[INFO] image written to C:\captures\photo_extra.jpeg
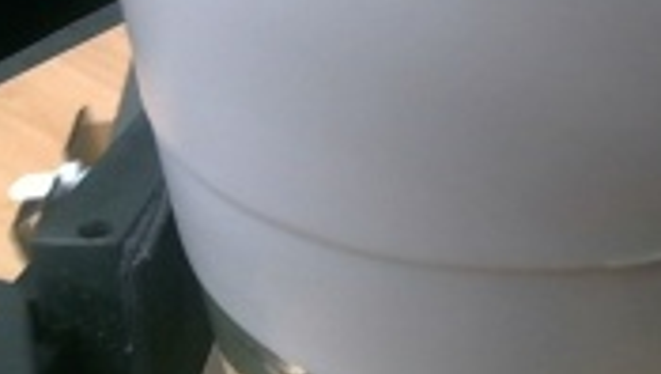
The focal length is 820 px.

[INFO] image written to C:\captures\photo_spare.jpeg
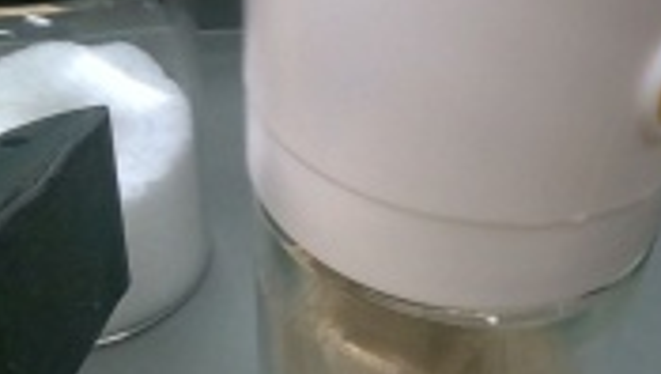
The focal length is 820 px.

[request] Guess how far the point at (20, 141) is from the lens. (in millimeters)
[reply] 87
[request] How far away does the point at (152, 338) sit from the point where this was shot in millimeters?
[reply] 261
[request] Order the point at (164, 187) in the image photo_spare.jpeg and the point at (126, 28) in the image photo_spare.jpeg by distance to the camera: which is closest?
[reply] point at (126, 28) in the image photo_spare.jpeg
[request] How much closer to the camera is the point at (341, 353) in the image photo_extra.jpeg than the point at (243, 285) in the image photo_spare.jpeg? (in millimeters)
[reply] 215
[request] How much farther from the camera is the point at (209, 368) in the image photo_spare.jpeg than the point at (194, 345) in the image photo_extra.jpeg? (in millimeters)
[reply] 170
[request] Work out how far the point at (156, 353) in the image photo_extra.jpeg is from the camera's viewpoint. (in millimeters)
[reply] 77
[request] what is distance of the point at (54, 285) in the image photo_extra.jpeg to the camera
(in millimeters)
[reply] 74
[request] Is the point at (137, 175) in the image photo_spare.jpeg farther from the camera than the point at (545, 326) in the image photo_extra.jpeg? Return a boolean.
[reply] True
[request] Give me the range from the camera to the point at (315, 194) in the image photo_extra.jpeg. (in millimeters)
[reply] 56
